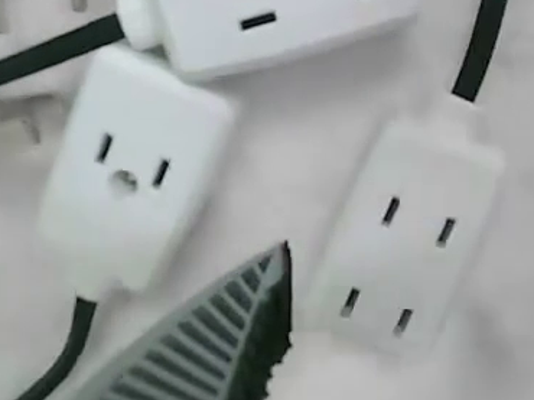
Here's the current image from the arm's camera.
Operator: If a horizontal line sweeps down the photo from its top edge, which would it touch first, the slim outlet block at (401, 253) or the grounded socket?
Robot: the grounded socket
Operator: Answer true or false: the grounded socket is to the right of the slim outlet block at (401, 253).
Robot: false
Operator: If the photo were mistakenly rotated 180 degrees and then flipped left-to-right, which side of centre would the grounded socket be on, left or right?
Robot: left
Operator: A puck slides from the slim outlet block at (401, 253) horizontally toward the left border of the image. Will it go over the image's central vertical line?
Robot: yes
